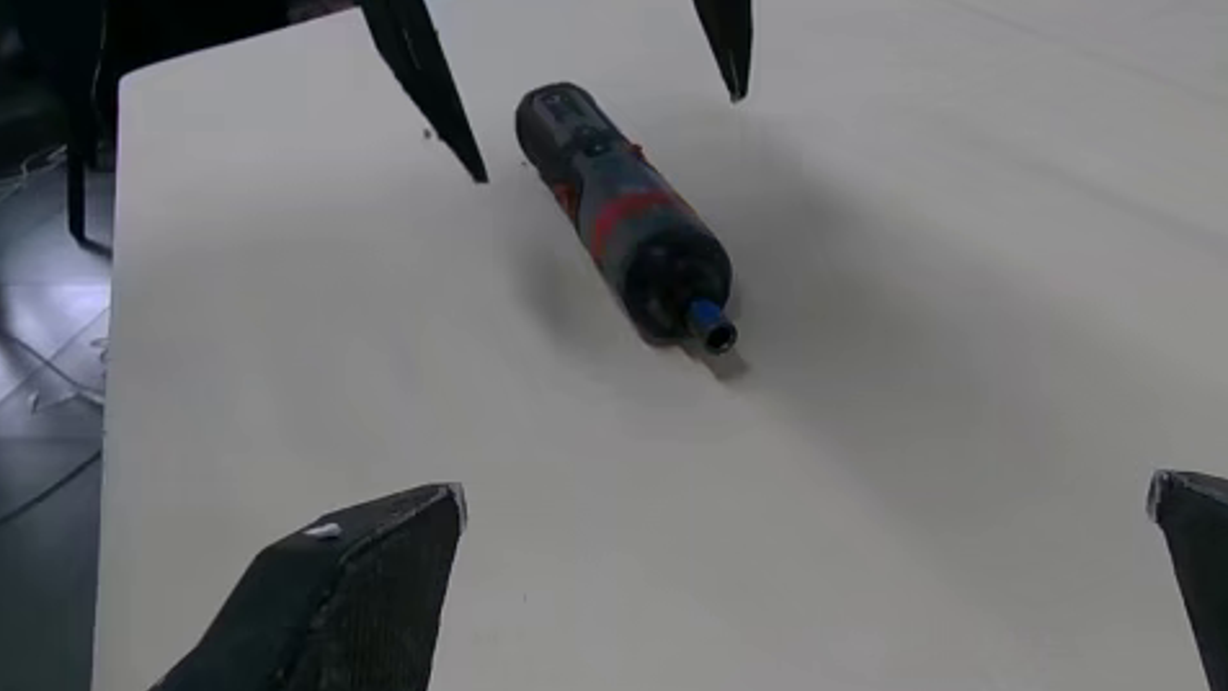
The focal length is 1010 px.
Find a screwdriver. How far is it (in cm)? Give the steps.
Position in the image: (630, 230)
Edges: (586, 249), (677, 191)
Size in pixels = √((677 - 586)² + (249 - 191)²) = 108 px
Physical size ≈ 3.4 cm
Depth = focal length × physical size / size in pixels = 1010 × 3.4 / 108 = 31.8 cm
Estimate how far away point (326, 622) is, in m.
0.069
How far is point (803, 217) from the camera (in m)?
0.339
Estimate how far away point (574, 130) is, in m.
0.348
